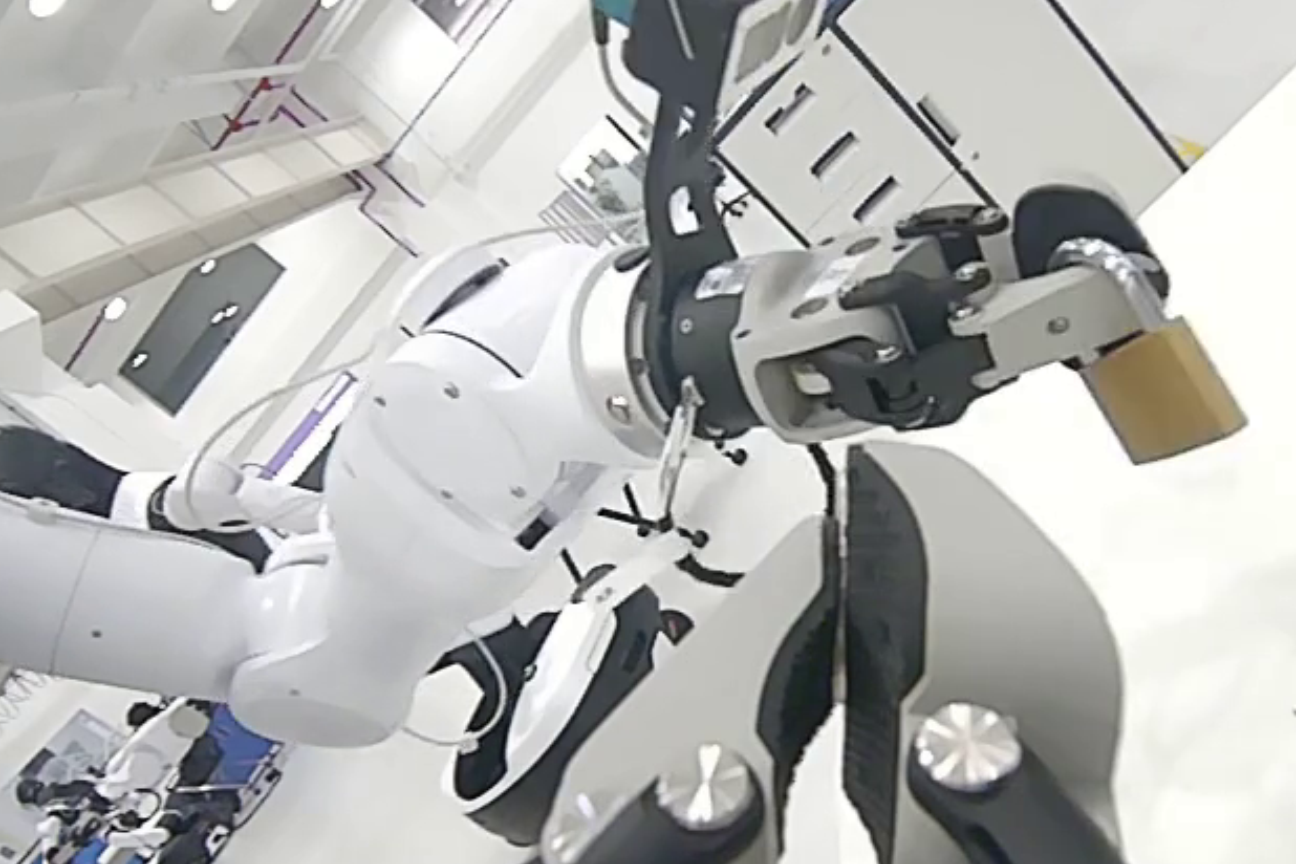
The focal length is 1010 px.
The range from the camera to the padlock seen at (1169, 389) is 0.260 m.
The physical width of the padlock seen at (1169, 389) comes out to 0.029 m.
